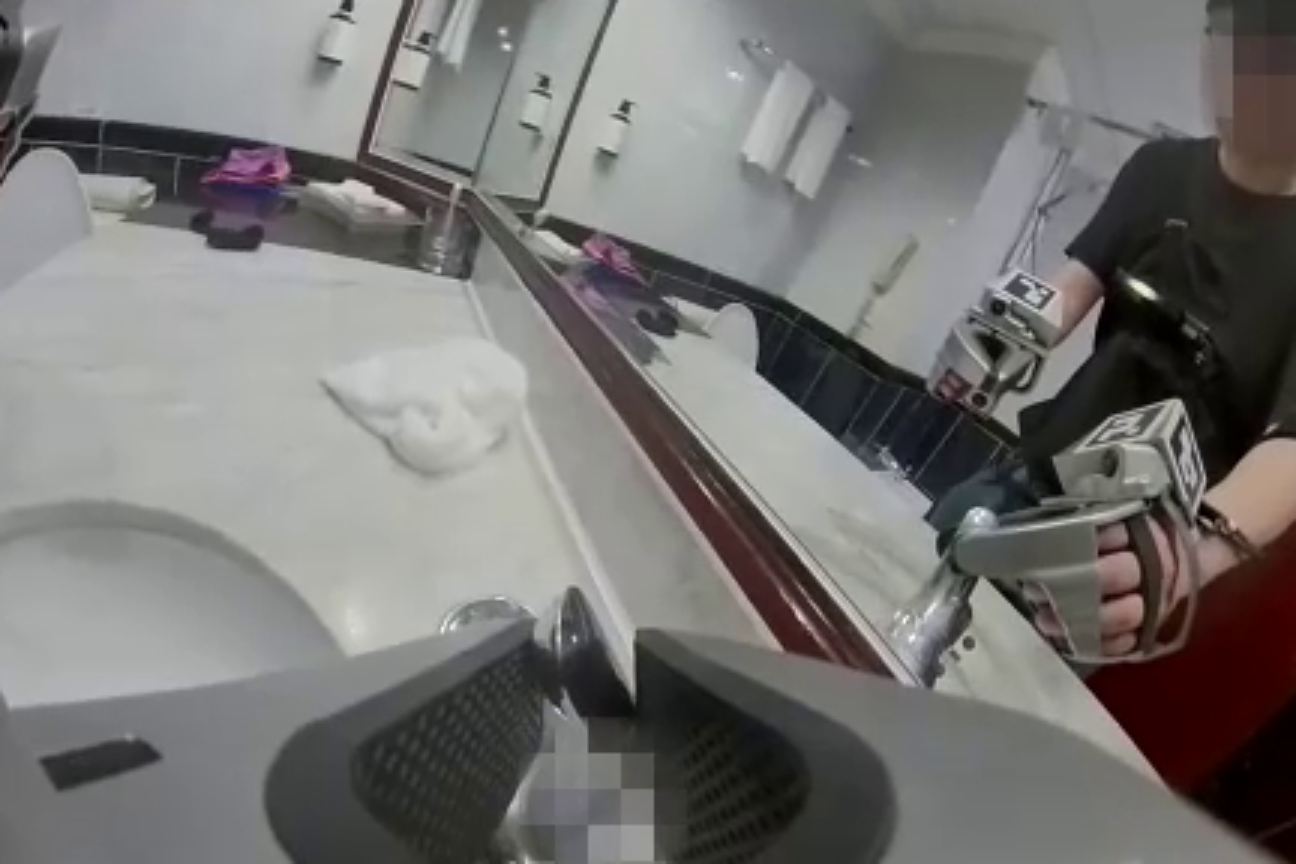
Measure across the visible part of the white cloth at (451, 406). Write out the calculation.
Real size ~ 13.8 cm
Opposite edges: (360, 423), (523, 393)
Apparent size = sqrt((523 - 360)**2 + (423 - 393)**2) = 166 px
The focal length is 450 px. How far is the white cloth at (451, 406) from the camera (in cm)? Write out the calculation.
Depth = focal length * real size / apparent size = 450 * 13.8 / 166 = 37.4 cm
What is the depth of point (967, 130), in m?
1.15
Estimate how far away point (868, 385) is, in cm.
151.0
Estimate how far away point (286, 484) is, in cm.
26.8
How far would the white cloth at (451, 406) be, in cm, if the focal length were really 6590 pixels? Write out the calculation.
Depth = focal length * real size / apparent size = 6590 * 13.8 / 166 = 547.8 cm
